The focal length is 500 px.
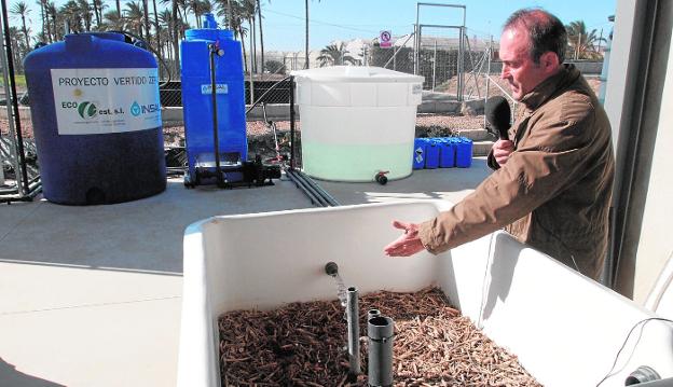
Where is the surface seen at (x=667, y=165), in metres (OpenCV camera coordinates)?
(1.46, -0.12, 2.23)

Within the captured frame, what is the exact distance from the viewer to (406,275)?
85.4 inches

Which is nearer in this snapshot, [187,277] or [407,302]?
[187,277]

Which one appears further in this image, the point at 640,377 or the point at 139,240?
the point at 139,240

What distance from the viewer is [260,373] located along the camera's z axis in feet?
5.41

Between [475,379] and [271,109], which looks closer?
[475,379]

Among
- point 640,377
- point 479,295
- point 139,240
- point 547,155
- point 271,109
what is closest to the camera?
point 640,377

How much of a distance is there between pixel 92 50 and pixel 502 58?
3.81m

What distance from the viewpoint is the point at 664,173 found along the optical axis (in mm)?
2238

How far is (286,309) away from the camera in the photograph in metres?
2.04

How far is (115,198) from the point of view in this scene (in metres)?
4.72

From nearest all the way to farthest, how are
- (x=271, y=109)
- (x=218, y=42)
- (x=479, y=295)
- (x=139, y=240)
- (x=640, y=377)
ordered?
1. (x=640, y=377)
2. (x=479, y=295)
3. (x=139, y=240)
4. (x=218, y=42)
5. (x=271, y=109)

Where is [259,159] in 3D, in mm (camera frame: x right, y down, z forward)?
(-828, -371, 5418)

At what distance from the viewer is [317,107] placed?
17.6 ft

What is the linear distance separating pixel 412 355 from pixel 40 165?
4259 millimetres

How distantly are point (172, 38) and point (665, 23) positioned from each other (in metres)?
33.0

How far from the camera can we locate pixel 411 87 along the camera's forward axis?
539 centimetres

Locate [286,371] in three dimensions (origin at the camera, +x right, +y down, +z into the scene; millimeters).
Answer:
(-167, 593, 1680)

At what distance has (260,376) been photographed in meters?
1.63

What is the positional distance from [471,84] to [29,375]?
18998 millimetres

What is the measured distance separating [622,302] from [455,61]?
23.1 m

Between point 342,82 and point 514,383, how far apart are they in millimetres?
4007

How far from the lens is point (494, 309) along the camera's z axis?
1.75m
